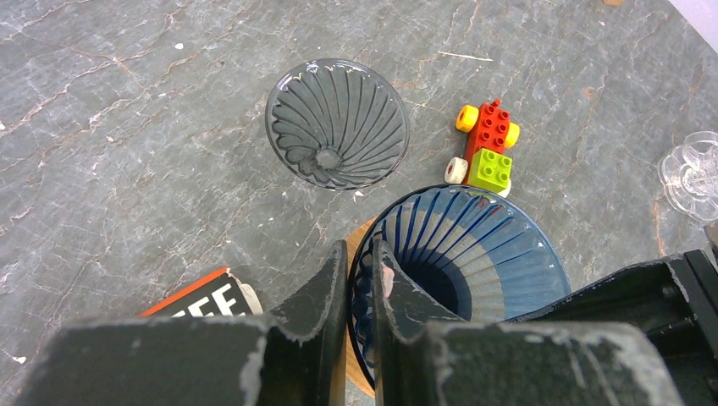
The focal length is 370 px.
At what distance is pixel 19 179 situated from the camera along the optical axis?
0.291m

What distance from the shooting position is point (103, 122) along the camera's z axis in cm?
31.8

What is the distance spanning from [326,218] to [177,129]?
0.157 metres

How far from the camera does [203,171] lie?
32.6 centimetres

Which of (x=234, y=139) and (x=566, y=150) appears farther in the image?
(x=566, y=150)

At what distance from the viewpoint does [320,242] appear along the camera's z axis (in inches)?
13.09

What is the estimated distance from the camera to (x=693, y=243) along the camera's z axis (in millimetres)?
431

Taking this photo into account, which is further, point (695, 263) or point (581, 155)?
point (581, 155)

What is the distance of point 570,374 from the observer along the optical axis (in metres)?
0.031

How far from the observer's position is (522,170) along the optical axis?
403mm

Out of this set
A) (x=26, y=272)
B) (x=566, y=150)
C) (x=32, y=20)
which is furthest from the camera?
(x=566, y=150)

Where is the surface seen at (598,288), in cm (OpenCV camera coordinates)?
(8.5, 3.1, 13.2)

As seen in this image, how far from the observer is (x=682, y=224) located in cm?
43.4

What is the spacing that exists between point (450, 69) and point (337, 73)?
0.585 ft

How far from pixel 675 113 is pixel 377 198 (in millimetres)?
438

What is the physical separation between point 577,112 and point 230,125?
1.317ft

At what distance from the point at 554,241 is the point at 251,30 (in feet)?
1.266

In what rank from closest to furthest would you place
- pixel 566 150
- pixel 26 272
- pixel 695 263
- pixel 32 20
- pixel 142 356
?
pixel 142 356 → pixel 695 263 → pixel 26 272 → pixel 32 20 → pixel 566 150

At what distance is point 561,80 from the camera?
1.487 ft

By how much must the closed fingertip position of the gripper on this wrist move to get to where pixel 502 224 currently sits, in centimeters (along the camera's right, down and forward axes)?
(7.2, -0.8, 3.6)

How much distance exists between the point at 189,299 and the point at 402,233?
16.0 centimetres

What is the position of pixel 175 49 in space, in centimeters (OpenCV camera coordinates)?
(-18.2, -14.9, 35.0)

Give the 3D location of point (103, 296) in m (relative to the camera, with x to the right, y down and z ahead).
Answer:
(-0.204, 0.072, 0.283)

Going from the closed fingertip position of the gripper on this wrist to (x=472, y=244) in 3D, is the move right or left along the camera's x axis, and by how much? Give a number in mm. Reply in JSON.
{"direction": "right", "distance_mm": 59}

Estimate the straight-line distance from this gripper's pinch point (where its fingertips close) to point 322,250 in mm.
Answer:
186

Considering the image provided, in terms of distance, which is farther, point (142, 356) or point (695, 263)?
point (695, 263)

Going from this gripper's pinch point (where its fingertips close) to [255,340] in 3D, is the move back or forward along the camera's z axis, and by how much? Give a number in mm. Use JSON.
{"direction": "back", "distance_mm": 117}
